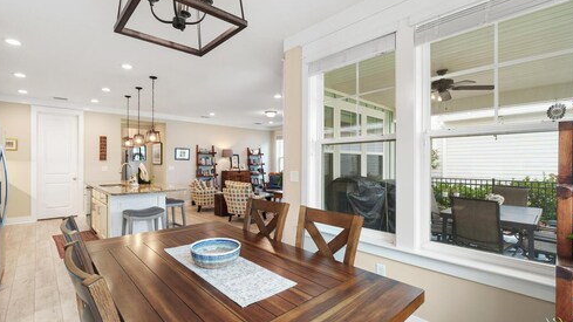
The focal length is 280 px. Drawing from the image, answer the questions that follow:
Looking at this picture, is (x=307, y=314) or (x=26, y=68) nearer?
(x=307, y=314)

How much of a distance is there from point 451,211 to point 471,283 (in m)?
0.50

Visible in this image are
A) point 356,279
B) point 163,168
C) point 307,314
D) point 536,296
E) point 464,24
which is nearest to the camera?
point 307,314

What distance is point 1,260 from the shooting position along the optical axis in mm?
2678

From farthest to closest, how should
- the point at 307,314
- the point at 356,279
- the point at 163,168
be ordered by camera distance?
the point at 163,168 > the point at 356,279 > the point at 307,314

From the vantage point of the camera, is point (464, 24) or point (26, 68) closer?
point (464, 24)

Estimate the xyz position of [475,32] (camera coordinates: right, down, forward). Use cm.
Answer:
(126, -86, 201)

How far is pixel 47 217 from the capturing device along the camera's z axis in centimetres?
554

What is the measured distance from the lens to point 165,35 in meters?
2.94

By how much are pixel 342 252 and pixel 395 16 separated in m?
1.98

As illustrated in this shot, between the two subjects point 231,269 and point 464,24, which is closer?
point 231,269

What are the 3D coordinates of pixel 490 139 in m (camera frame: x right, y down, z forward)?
(1.33, -0.13, 1.91)

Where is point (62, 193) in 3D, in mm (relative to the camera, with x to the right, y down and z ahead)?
(-4933, 731, 5746)

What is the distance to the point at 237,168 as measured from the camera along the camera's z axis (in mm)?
8916

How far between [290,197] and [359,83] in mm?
1311

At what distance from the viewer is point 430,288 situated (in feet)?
6.43

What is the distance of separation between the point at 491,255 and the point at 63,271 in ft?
14.0

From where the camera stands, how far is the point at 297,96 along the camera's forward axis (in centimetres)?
294

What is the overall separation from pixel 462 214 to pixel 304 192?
133cm

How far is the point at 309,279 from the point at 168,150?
23.6 feet

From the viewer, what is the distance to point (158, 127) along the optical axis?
7534 millimetres

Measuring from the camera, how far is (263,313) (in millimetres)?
883

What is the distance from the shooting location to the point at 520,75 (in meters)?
1.83
